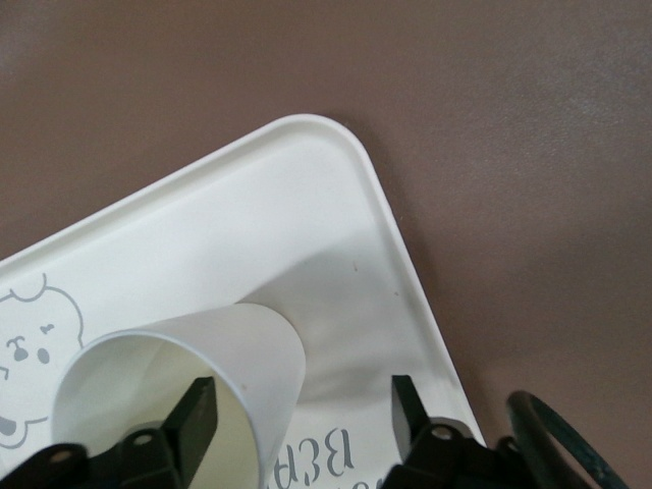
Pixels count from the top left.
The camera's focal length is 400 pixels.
So how far away from us is the surface at (611,344) in this picture in centimetres?

17.0 cm

So how far away from us is the surface at (306,286) in this picture in centimetres?

19.4 cm

So how far away from us is the surface at (505,159) in this picture in centimetres?

17.2 cm

So how far away from us is the surface at (185,82) in this picture in centimetres?

20.1 cm

So how far away from us is the surface at (74,280) in this picture in centimetres?

22.4 cm

